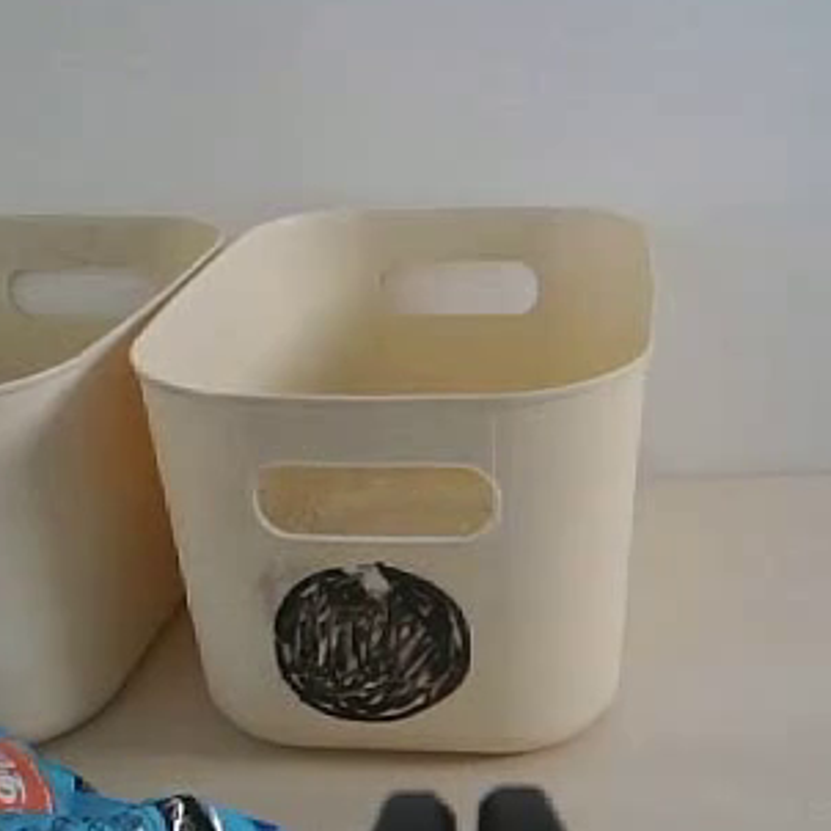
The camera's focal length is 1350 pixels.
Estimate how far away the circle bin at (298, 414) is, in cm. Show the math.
Physical size: about 15.7 cm
Opposite edges: (163, 480), (634, 480)
Size in pixels = 634 - 163 = 471 px
Depth = focal length * physical size / size in pixels = 1350 * 15.7 / 471 = 45.0 cm
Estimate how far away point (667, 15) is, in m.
0.588
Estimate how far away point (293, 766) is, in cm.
49.0
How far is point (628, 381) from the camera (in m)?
0.428
